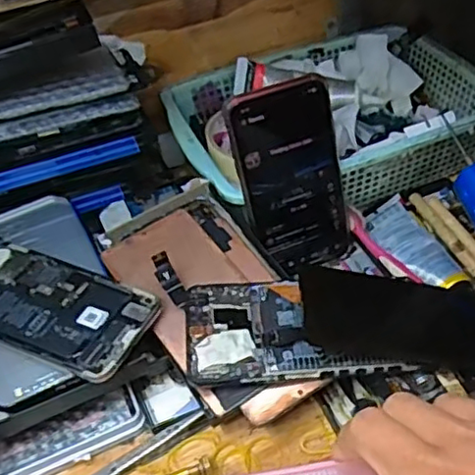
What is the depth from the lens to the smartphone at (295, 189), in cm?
47.1
